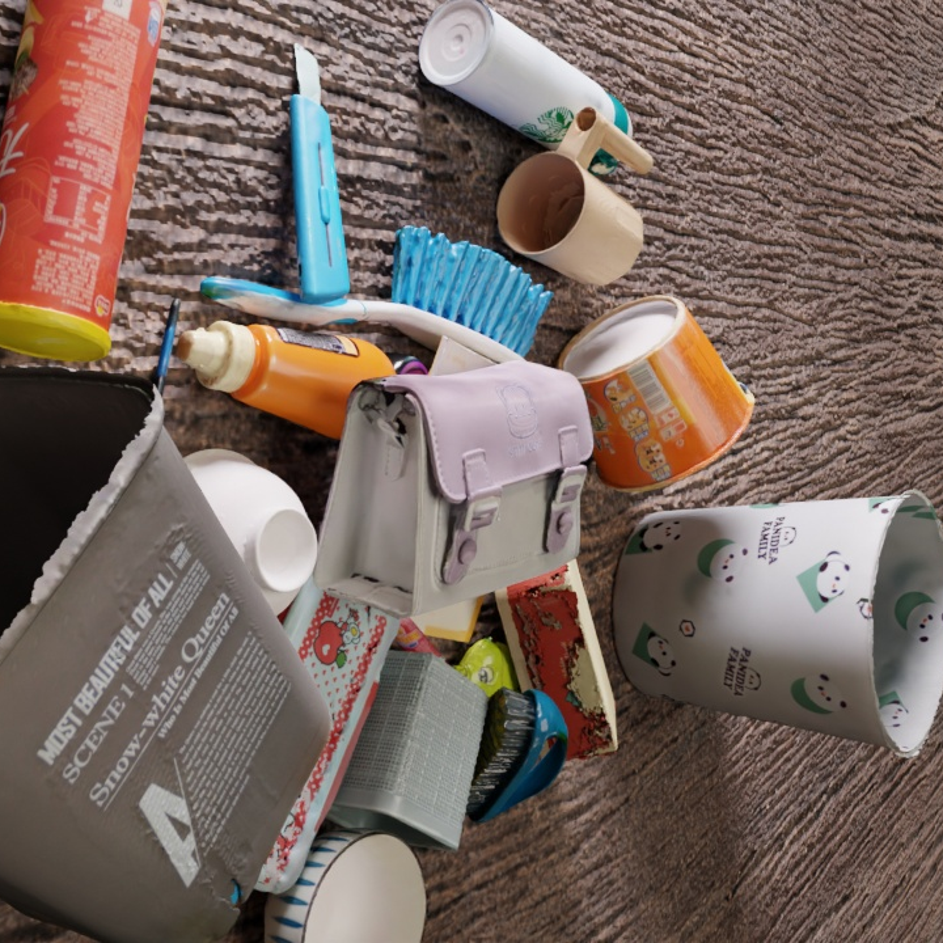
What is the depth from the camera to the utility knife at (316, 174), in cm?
76.5
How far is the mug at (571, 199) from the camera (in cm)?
97.9
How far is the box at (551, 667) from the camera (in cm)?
95.6
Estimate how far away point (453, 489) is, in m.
0.737
